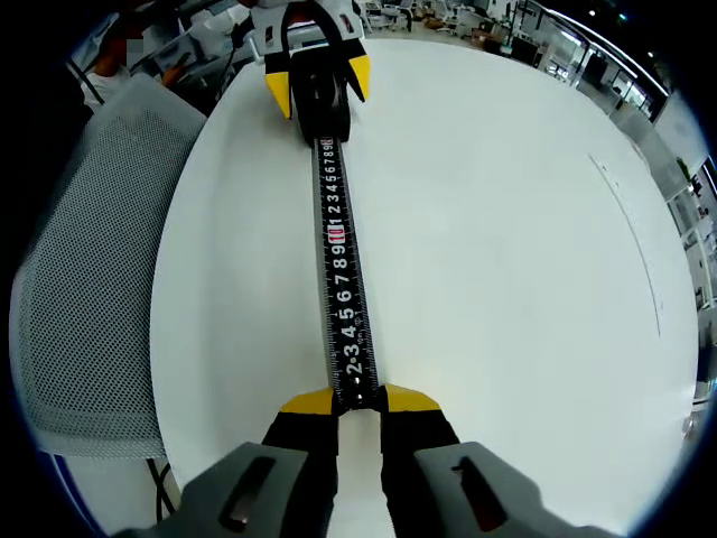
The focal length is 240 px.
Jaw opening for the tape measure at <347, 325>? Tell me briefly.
For the tape measure at <347, 325>, the width is 21 millimeters.
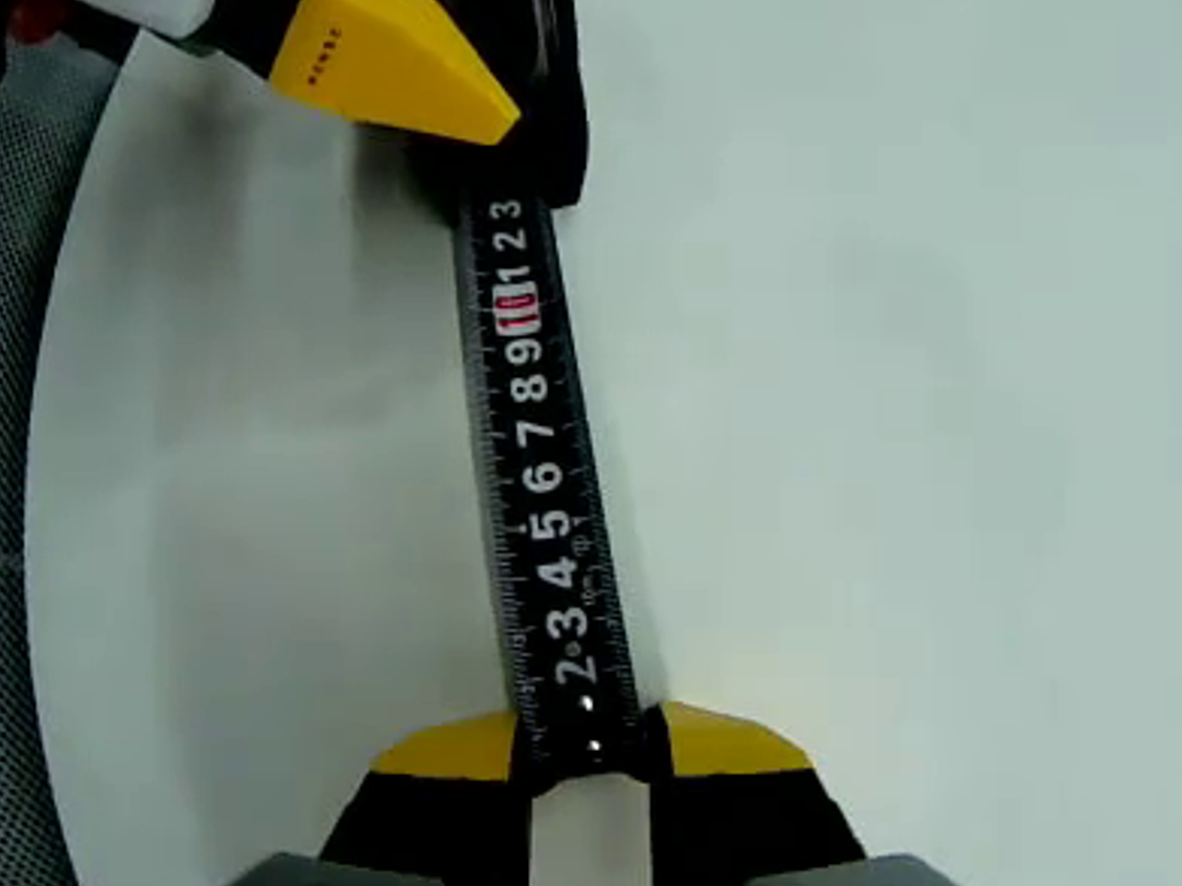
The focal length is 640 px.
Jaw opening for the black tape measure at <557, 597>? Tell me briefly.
For the black tape measure at <557, 597>, the width is 22 millimeters.
